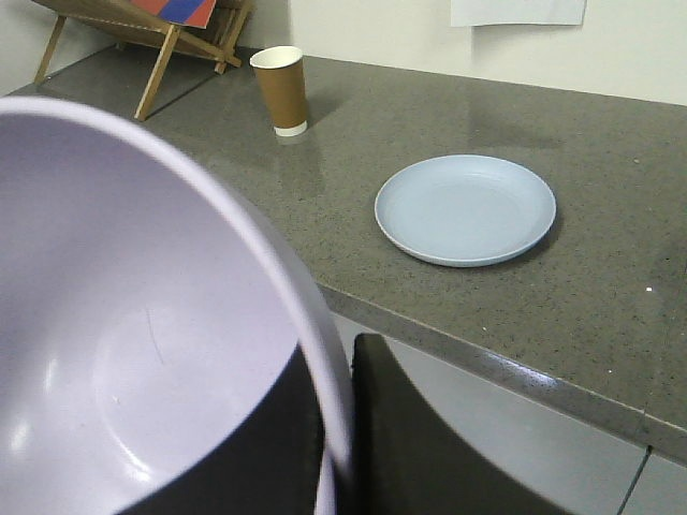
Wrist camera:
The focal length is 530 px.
Along its longest axis, the cup measures 14.7 centimeters.
The cup is approximately 7.2 centimeters in width.
The estimated depth of the cup from the camera is 91.9 centimeters.
